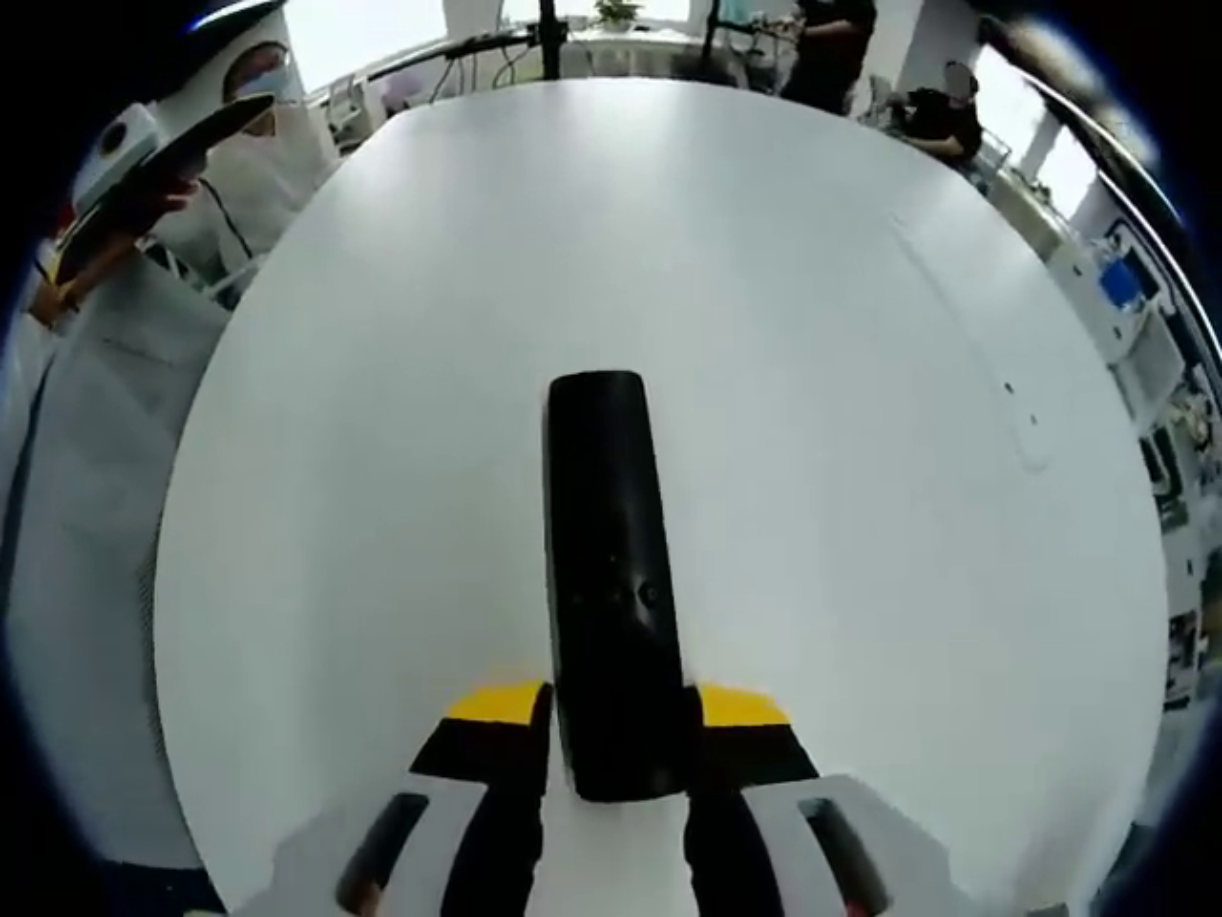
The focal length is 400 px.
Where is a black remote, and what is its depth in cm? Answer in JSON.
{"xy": [621, 702], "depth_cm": 10.8}
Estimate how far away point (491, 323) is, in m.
0.181
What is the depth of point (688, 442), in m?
0.159
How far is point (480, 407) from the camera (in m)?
0.164
